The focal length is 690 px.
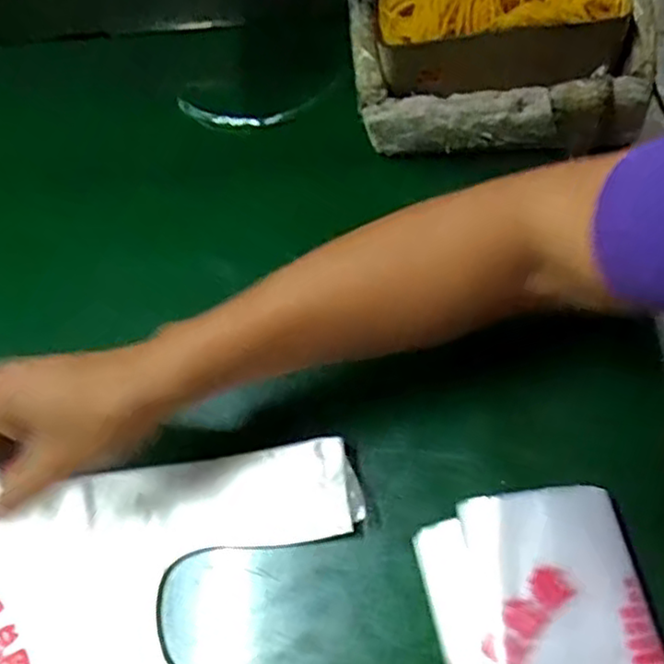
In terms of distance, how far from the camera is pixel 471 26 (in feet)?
1.496

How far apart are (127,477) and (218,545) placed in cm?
7.0

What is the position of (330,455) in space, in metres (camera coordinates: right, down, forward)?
(0.000, 0.072, 0.403)

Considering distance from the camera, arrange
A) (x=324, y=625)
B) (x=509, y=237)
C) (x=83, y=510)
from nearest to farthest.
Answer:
(x=509, y=237), (x=324, y=625), (x=83, y=510)

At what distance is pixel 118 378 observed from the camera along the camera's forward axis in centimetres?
33.5

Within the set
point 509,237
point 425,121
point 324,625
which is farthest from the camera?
point 425,121

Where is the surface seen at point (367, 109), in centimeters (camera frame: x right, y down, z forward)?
(2.7, -15.2, 48.3)

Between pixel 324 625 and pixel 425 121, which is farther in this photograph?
pixel 425 121

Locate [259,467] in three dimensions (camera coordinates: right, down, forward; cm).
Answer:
(-4.2, 8.1, 41.4)

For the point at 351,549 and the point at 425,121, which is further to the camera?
the point at 425,121

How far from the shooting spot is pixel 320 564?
39.4 cm

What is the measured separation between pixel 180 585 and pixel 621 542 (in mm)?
244

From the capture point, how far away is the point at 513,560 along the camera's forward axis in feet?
1.075

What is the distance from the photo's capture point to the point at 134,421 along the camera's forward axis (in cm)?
34.0

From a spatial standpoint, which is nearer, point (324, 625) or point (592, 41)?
point (324, 625)

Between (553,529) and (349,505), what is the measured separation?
0.376ft

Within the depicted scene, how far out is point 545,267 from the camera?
33.1cm

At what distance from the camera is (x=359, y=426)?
42.0 centimetres

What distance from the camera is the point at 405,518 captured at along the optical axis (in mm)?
397

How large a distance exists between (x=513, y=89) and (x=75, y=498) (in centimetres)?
37.8

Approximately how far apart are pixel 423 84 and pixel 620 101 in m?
0.132

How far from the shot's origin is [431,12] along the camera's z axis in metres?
0.454

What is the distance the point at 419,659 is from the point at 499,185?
252 mm
